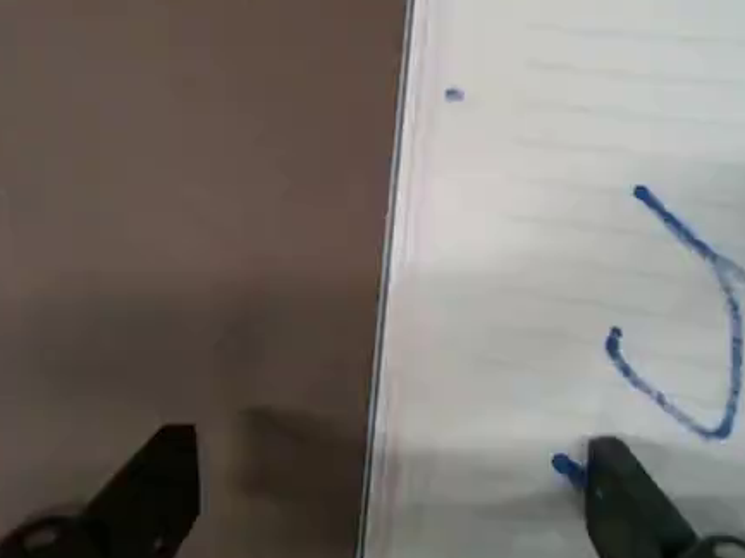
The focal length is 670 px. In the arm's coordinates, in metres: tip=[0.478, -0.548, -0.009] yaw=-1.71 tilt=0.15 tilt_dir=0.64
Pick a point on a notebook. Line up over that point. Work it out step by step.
Notebook: at (683, 221)
Spot straight below the gripper: (398, 437)
Error right in the image ≈ 0.062 m
Error up in the image ≈ 0.051 m
Image right, in the arm's axes = (cos(yaw), sin(yaw)) = (cos(-1.71), sin(-1.71)) = (-0.139, -0.990)
Image up, in the arm's axes = (-sin(yaw), cos(yaw)) = (0.990, -0.139)
Move = error right × image right + error up × image up = 0.062 × (-0.139, -0.990) + 0.051 × (0.990, -0.139) = (0.042, -0.068) m
Target = tip + move = (0.478, -0.548) + (0.042, -0.068) = (0.520, -0.616) m
Distance to move = √(0.042² + (-0.068)²) = 0.080 m
Lined up already (within 0.02 m)? 0.080 ≥ 0.02, so no
